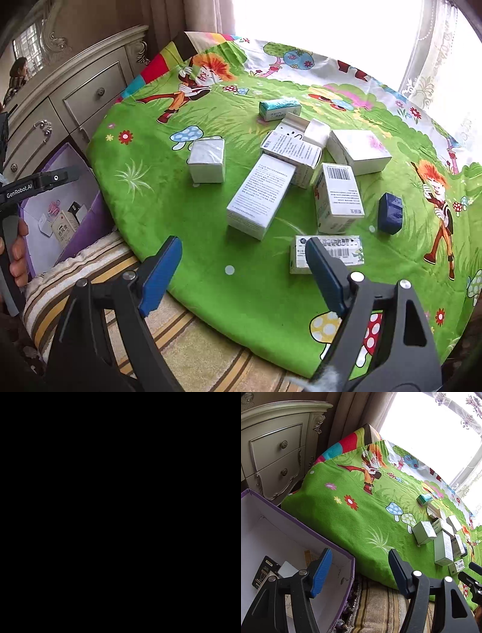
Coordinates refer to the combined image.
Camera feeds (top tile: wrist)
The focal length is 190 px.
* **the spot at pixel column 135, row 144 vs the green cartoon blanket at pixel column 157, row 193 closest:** the green cartoon blanket at pixel column 157, row 193
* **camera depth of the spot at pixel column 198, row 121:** 30.7 cm
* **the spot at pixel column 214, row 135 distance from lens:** 28.1 cm
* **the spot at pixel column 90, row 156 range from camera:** 25.3 cm
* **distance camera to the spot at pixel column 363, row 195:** 21.7 cm
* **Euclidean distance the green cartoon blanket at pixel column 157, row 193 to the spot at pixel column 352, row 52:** 64.1 cm
